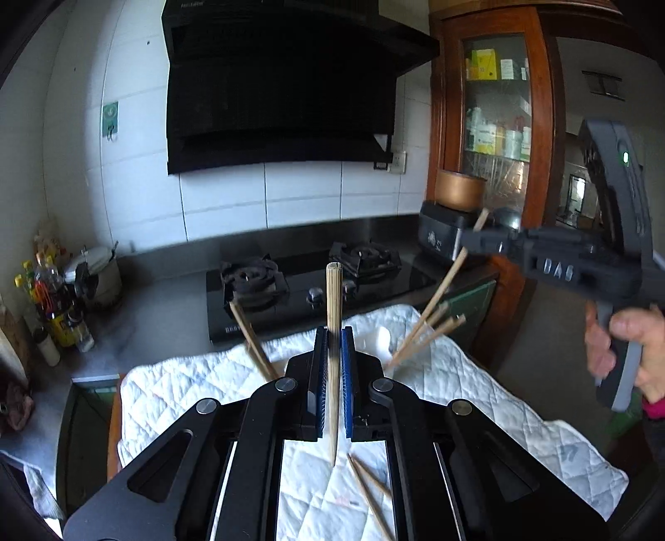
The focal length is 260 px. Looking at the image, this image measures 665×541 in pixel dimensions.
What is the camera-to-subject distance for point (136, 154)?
0.64 m

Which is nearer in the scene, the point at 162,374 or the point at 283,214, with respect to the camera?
the point at 162,374

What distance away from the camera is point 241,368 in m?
0.47

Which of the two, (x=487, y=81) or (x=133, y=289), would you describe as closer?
(x=133, y=289)

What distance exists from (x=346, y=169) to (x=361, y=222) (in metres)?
0.25

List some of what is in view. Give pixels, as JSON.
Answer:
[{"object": "pale chopstick", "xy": [333, 333]}]

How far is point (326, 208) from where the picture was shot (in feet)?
3.54

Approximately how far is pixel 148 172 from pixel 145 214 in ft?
0.52

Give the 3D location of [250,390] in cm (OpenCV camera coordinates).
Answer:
(-15.8, 22.4, 42.1)

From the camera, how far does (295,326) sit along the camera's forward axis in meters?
0.64

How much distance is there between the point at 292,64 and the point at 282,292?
0.79m

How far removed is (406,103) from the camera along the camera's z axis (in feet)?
3.35

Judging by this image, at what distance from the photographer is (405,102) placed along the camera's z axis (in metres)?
1.01

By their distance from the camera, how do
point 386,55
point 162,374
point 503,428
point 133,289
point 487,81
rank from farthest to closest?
1. point 487,81
2. point 133,289
3. point 386,55
4. point 162,374
5. point 503,428

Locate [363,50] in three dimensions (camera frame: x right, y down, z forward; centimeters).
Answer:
(10.1, -77.9, 66.3)

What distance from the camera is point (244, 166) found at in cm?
85.7

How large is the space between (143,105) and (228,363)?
905 mm

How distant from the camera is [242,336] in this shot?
1.919 feet
